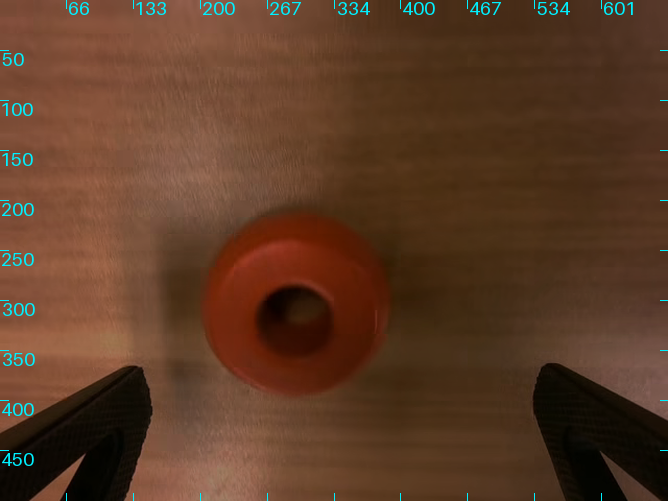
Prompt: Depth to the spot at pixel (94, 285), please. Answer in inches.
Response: Maybe 4 inches.

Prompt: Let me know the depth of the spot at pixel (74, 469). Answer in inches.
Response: The spot at pixel (74, 469) sits about 5 inches away.

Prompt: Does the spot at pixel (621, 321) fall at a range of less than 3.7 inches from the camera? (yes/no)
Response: no

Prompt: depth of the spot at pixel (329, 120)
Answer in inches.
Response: Around 4 inches.

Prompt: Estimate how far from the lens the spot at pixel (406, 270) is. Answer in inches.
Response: That's 4 inches.

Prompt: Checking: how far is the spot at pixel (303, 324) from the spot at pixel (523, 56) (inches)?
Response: 3 inches or so.

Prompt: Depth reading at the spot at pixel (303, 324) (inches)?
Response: Close to 4 inches.

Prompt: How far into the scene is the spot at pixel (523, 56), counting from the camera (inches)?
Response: Maybe 4 inches.

